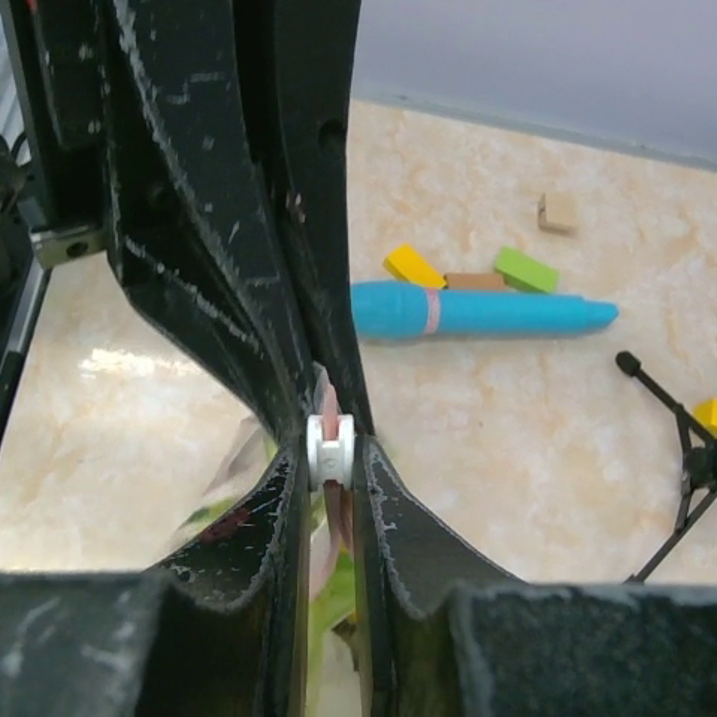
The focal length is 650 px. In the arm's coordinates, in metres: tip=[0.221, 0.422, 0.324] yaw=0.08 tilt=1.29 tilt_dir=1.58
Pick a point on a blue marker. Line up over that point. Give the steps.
Blue marker: pixel (402, 309)
Spot straight below the gripper: (240, 579)
Error right in the image ≈ 0.105 m
Error up in the image ≈ 0.190 m
Image right, in the arm's axes = (cos(yaw), sin(yaw)) = (cos(0.08), sin(0.08)) = (0.997, 0.080)
Image up, in the arm's axes = (-sin(yaw), cos(yaw)) = (-0.080, 0.997)
Move = error right × image right + error up × image up = 0.105 × (0.997, 0.080) + 0.190 × (-0.080, 0.997) = (0.089, 0.198) m
New position = tip + move = (0.221, 0.422) + (0.089, 0.198) = (0.310, 0.620) m
Length of the move = √(0.089² + 0.198²) = 0.217 m
Lined up before moving (within 0.02 m)? 0.217 ≥ 0.02, so no
